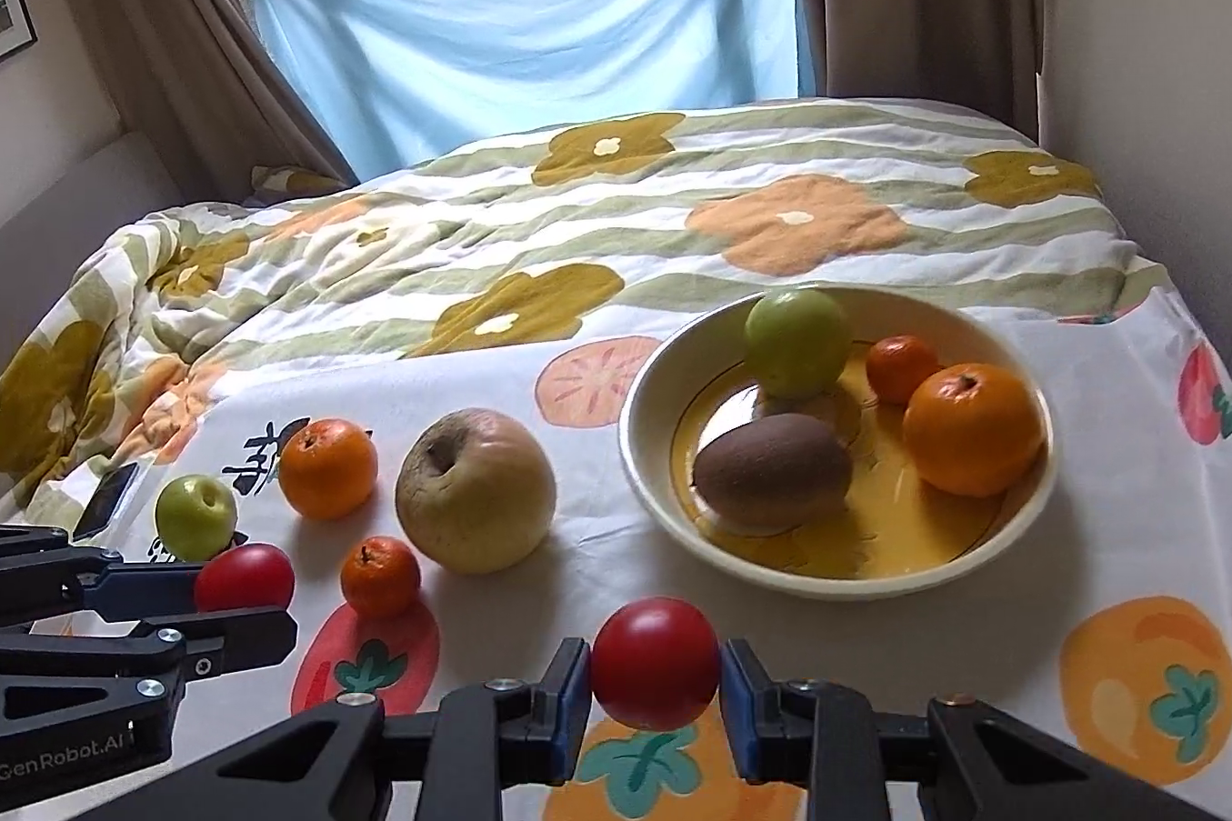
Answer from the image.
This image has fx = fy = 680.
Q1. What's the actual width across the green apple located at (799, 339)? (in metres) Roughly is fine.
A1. around 0.05 m

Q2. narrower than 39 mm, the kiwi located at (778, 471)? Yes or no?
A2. no

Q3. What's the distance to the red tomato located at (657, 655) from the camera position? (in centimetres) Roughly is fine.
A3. around 14 cm

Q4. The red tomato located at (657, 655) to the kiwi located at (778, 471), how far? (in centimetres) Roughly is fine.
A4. around 15 cm

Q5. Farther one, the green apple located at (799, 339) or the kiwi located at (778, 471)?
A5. the green apple

